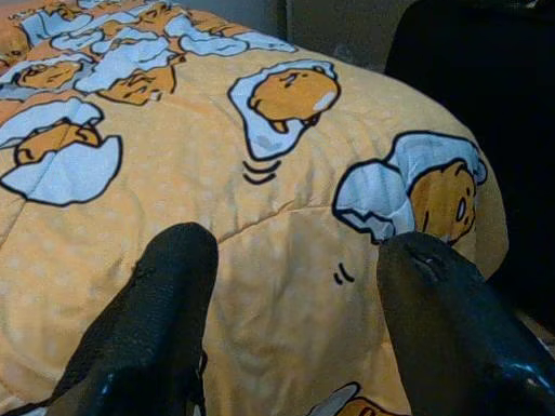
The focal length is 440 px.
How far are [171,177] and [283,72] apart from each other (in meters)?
0.27

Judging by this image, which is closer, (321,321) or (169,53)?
(321,321)

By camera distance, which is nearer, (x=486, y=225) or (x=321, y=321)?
(x=321, y=321)

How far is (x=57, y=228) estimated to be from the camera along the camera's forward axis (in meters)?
0.40

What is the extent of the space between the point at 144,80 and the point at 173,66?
0.190 ft

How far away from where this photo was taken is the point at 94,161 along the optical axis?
0.48m

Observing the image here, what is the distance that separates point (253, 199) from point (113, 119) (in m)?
0.24

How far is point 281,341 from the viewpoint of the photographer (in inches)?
16.93

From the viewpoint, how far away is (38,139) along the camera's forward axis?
0.52 meters

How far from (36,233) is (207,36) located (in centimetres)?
54.3

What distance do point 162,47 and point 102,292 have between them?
21.40 inches

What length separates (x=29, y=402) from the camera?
32.9cm

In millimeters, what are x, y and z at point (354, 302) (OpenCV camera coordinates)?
(81, 99, 466)

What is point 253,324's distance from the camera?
41.0 centimetres

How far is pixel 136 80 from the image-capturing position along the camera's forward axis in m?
0.65

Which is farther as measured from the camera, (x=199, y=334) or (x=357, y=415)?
(x=357, y=415)

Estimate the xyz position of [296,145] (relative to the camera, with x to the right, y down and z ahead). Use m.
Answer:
(0.022, -0.069, 0.493)

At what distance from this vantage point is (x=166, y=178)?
45.0 centimetres

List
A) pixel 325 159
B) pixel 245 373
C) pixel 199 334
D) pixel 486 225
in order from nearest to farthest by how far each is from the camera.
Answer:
pixel 199 334 → pixel 245 373 → pixel 325 159 → pixel 486 225

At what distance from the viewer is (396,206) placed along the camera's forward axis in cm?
48.9

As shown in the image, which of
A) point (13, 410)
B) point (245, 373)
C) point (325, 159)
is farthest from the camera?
point (325, 159)

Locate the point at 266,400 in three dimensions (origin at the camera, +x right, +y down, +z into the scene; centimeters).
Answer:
(-1.1, 19.3, 43.9)

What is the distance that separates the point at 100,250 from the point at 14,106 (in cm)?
37.0
